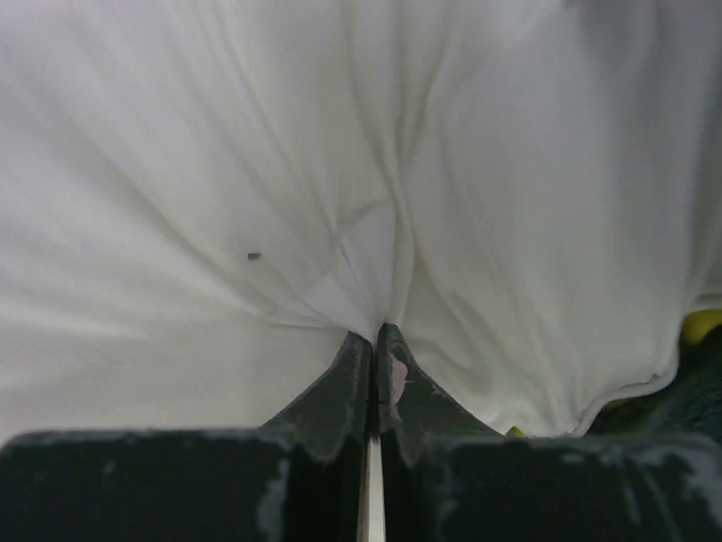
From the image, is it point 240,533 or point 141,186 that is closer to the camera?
point 240,533

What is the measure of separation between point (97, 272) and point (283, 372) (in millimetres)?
67

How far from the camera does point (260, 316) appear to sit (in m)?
0.172

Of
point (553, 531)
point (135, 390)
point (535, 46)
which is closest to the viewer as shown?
point (553, 531)

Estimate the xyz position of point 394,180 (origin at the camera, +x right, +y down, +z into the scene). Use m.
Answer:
(0.011, -0.028, 0.160)

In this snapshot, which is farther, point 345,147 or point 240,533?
point 345,147

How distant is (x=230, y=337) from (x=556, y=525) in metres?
0.153

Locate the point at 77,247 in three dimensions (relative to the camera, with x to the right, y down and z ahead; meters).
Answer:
(-0.088, -0.007, 0.162)

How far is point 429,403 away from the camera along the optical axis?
88 millimetres

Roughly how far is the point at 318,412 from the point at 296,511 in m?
0.048

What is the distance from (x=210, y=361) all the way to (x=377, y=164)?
0.085 metres

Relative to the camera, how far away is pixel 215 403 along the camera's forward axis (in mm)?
171

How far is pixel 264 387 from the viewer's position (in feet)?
0.561

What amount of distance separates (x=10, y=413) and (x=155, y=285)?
0.069m

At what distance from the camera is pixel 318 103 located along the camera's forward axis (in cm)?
15.6

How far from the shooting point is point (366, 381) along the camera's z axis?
10.7 centimetres

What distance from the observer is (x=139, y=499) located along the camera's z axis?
32 millimetres

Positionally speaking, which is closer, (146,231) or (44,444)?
(44,444)

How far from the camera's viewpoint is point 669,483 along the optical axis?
0.031m

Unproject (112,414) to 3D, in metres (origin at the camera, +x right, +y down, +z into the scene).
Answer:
(-0.083, 0.048, 0.174)

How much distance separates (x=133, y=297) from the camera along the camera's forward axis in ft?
0.551

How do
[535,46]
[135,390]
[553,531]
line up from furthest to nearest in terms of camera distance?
[135,390] > [535,46] > [553,531]

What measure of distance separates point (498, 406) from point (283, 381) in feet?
0.237
